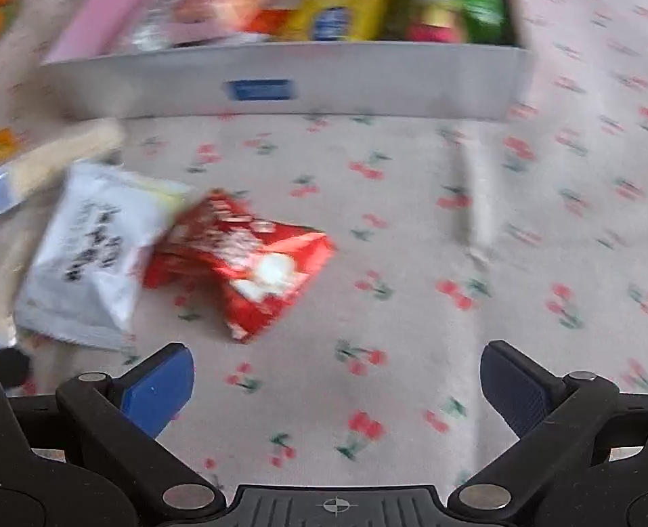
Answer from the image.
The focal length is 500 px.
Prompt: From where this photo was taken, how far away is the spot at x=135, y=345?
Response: approximately 0.198 metres

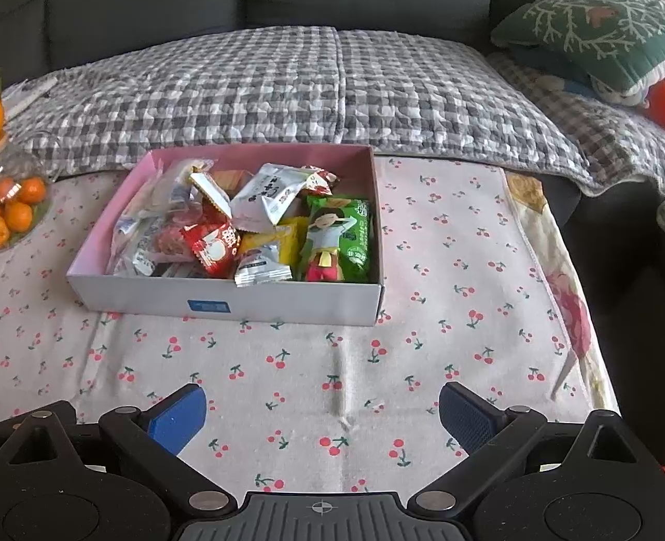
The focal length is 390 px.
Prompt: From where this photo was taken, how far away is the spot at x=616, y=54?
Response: approximately 0.414 metres

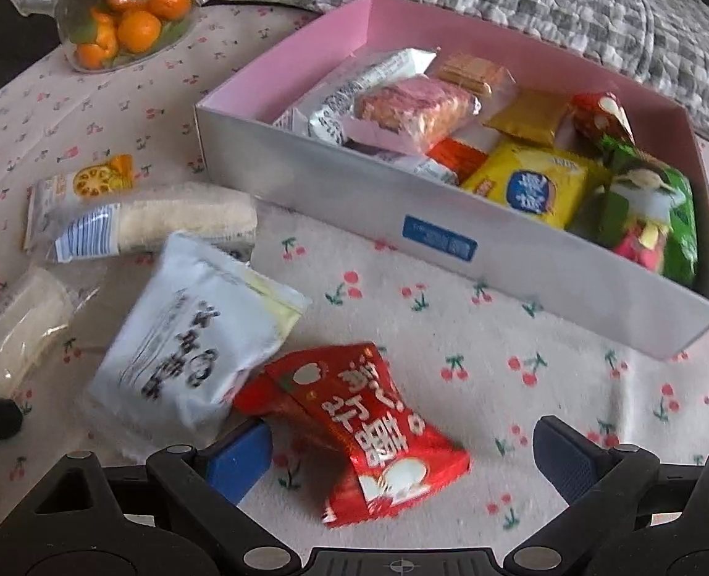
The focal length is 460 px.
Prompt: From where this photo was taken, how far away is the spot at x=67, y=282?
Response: approximately 0.196 metres

